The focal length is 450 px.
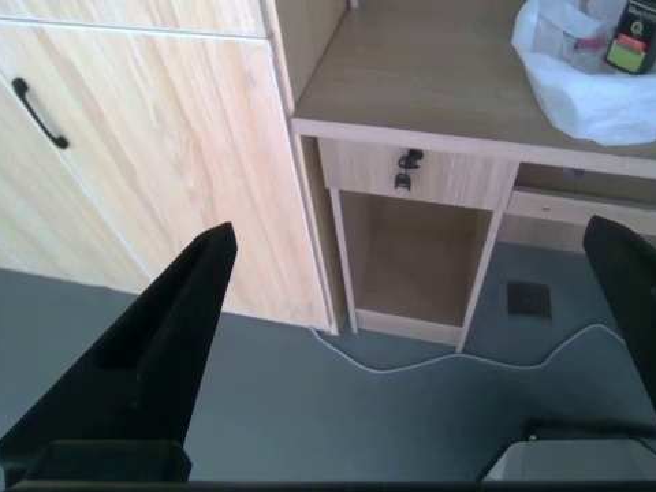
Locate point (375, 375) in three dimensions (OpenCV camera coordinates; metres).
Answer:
(0.118, 0.327, 1.137)

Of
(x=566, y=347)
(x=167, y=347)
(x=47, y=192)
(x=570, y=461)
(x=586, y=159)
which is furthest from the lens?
(x=566, y=347)

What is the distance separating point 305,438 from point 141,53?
848 millimetres

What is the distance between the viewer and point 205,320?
11.3 cm

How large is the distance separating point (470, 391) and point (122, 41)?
1.00m

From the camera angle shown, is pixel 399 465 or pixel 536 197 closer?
pixel 536 197

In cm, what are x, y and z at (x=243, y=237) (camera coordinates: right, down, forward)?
(-16.7, -1.7, 91.8)

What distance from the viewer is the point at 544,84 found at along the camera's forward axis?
0.60 meters

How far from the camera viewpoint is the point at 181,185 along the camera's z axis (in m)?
0.85

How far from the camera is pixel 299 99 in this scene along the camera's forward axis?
69.3 centimetres

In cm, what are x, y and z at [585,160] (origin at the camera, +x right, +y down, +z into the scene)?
(34.7, -11.5, 58.9)

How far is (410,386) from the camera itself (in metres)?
1.11

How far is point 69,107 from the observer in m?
0.78

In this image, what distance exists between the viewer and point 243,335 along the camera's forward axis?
1.24 metres

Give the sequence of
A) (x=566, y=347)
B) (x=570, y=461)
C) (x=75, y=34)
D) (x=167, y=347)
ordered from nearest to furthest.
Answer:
(x=167, y=347)
(x=75, y=34)
(x=570, y=461)
(x=566, y=347)

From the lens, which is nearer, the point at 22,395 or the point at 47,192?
the point at 47,192

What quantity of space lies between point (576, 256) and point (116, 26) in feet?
4.08

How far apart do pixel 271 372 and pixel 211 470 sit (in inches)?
10.05

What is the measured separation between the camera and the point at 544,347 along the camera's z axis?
1135 mm

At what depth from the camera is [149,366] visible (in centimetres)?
8.7

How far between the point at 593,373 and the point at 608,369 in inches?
1.64

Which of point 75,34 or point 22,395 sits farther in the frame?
point 22,395

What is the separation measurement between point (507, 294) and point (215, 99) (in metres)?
0.94
